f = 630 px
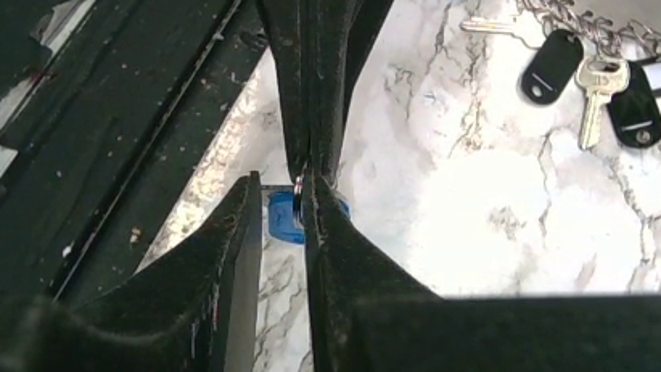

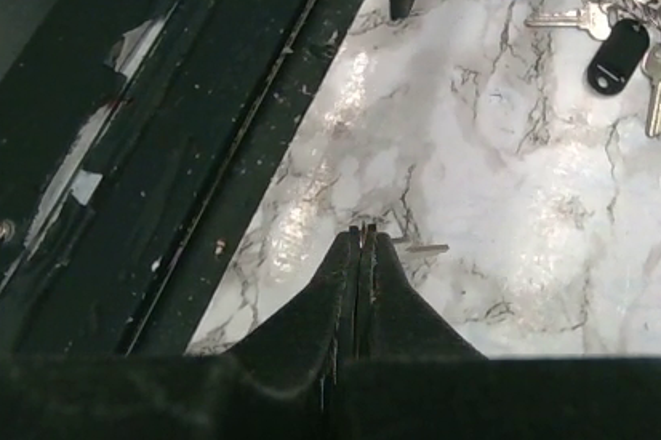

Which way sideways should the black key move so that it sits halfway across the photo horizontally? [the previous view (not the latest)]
left
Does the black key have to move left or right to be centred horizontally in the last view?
left
